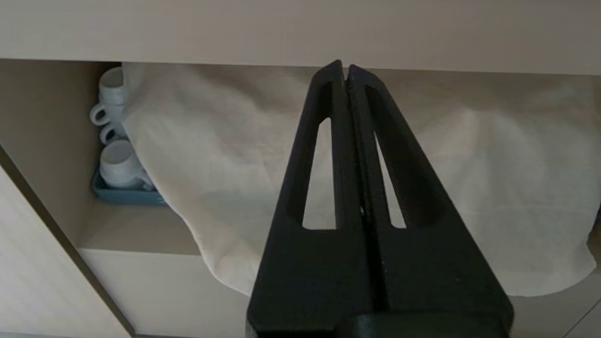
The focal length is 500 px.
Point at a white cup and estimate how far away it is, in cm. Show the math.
Pixel: (122, 172)
Opposite edges: (108, 145), (131, 187)
Size in the image = √((131 − 108)² + (187 − 145)²) = 48 px
Actual size ≈ 7.7 cm
Depth = focal length × actual size ÷ size in the image = 500 × 7.7 ÷ 48 = 80.2 cm
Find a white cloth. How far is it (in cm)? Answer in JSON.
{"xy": [509, 128], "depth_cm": 65.4}
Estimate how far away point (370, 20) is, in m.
0.410
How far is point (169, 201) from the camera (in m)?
0.718
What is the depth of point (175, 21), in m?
0.426
